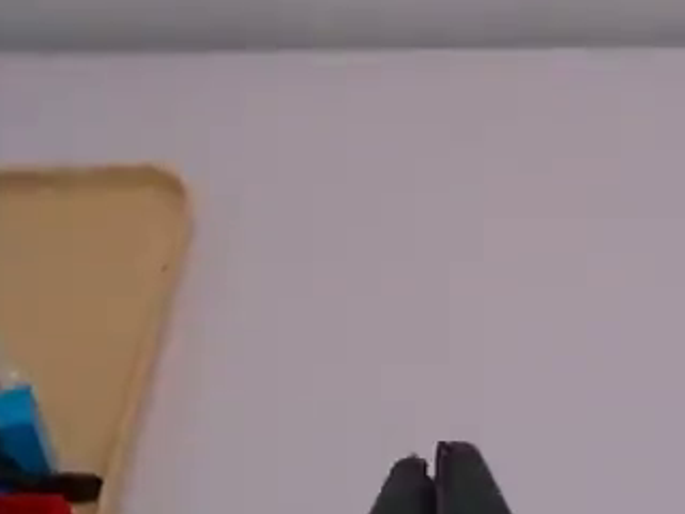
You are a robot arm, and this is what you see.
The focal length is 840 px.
Can you tell how far the point at (683,448) is from the camera (centimetres)?
I'd estimate 29.4 cm.
Give me the depth of the small blue block at (16,429). Report lengths in centimetres.
Close to 28.0 cm.
The point at (617,459) is less than 20 cm from camera, true?
No
Estimate the distance from the camera to the point at (172,11). Report lengths in centimetres.
56.4 cm.
